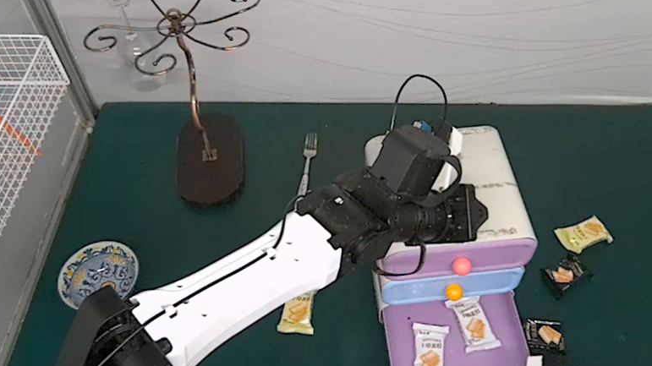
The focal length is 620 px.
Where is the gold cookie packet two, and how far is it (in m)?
(578, 237), 1.031 m
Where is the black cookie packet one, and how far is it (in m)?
(557, 281), 0.984 m
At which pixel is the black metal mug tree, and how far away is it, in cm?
(209, 155), 112.9 cm
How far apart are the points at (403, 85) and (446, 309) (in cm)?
45.1
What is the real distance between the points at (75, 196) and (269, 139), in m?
0.35
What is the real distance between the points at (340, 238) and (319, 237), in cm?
1.9
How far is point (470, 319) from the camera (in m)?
0.93
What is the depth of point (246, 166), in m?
1.14
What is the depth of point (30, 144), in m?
0.72
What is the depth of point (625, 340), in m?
0.93
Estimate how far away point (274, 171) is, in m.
1.12
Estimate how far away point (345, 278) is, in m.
0.58
